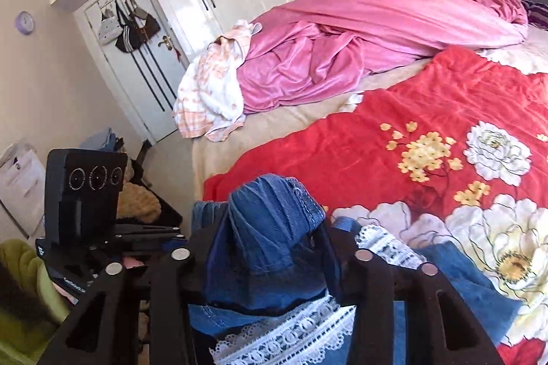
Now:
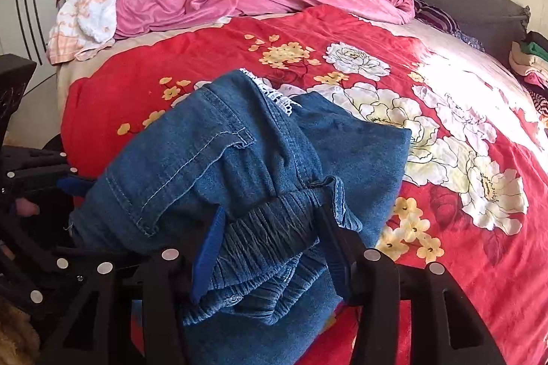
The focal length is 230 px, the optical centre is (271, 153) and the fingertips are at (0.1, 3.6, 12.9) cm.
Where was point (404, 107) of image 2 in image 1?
[538, 226]
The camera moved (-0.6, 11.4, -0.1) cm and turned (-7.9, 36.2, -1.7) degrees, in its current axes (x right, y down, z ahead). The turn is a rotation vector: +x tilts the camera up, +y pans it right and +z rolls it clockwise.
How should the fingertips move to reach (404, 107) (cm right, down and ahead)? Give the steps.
Same point in image 1: (538, 226)
Lens distortion: too large to triangulate
Estimated depth ≈ 24.5 cm
Right of the camera ≈ 16.5 cm
Down from the camera ≈ -5.7 cm
From the fingertips = (right, down, depth) - fingertips = (16.5, -5.7, 24.5) - (0.1, 3.6, 12.9) = (16.4, -9.3, 11.6) cm
Would the fingertips close on that exact spot? no
